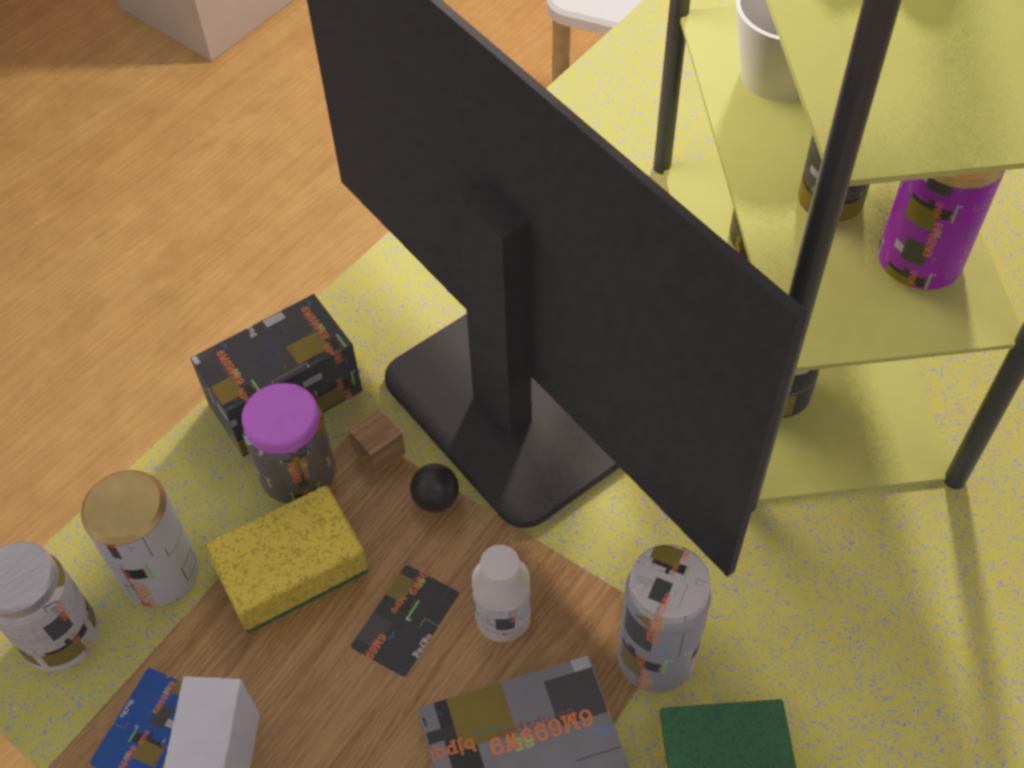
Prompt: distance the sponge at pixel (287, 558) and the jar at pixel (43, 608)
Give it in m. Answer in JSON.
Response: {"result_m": 0.191}

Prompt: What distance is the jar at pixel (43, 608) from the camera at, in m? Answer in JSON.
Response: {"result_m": 0.959}

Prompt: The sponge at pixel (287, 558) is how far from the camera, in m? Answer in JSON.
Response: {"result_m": 1.042}

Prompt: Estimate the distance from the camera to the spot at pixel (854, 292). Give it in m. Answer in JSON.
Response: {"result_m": 0.980}

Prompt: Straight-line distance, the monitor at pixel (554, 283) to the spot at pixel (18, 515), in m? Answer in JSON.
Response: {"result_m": 1.309}

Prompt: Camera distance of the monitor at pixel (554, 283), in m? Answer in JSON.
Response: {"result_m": 0.951}

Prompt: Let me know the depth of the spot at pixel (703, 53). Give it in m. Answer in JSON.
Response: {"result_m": 1.136}

